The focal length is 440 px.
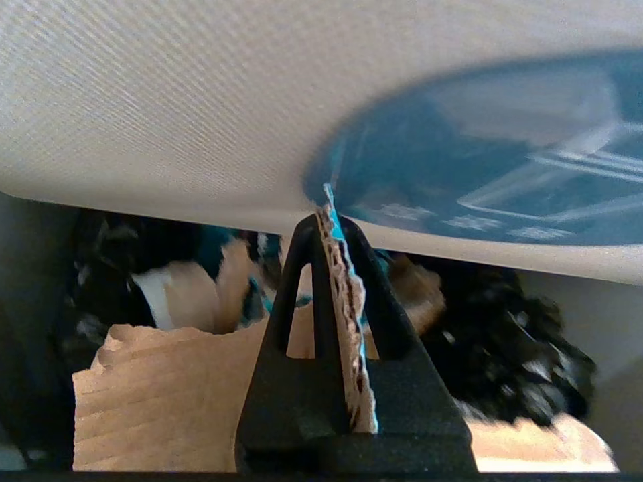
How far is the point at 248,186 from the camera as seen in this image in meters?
0.129

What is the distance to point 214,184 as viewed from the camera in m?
0.130

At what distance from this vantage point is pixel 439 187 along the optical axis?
0.116m

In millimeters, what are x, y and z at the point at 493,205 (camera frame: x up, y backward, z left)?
(10, -126, -48)

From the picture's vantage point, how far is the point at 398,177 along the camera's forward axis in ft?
0.374

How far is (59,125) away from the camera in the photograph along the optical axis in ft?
0.329

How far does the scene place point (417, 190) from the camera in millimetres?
119

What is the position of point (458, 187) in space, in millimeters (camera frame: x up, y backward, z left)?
(14, -115, -35)

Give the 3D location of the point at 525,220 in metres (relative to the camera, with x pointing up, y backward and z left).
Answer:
(0.006, -0.139, -0.063)

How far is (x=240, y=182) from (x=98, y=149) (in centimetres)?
3.9

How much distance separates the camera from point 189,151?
108 mm

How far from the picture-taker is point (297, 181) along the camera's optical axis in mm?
123

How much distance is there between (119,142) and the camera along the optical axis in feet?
0.349
